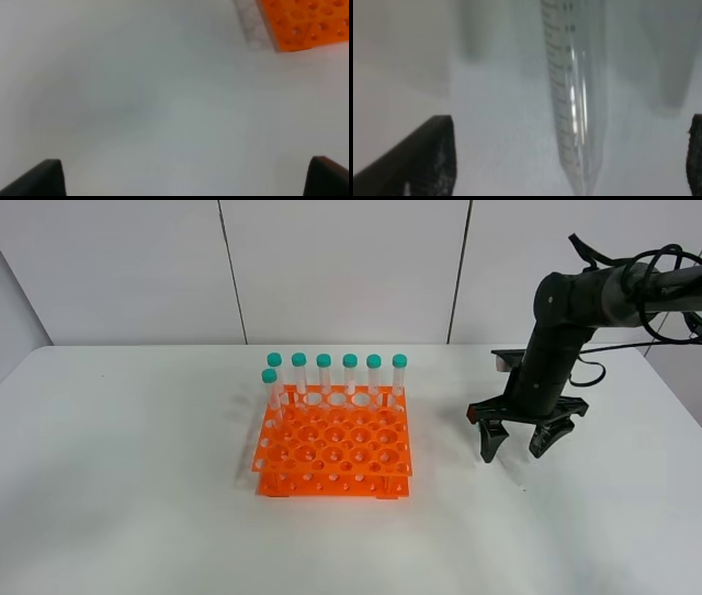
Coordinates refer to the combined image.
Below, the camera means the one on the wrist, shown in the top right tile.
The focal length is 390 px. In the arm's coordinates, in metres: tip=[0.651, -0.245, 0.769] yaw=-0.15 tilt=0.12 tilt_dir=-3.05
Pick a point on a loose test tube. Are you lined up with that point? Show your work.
Loose test tube: at (567, 67)
Where the gripper would land: (570, 105)
Error right in the picture ≈ -0.002 m
Error up in the picture ≈ 0.016 m
Picture right, in the arm's axes = (cos(yaw), sin(yaw)) = (cos(-0.15), sin(-0.15)) = (0.989, -0.149)
Picture up, in the arm's axes = (-sin(yaw), cos(yaw)) = (0.149, 0.989)
Move = error right · picture right + error up · picture up = -0.002 · (0.989, -0.149) + 0.016 · (0.149, 0.989) = (0.000, 0.016) m
Target = tip + move = (0.651, -0.245) + (0.000, 0.016) = (0.651, -0.229) m
Length of the move = √(0.000² + 0.016²) = 0.016 m
Lined up (within 0.02 m)? 0.016 < 0.02, so yes
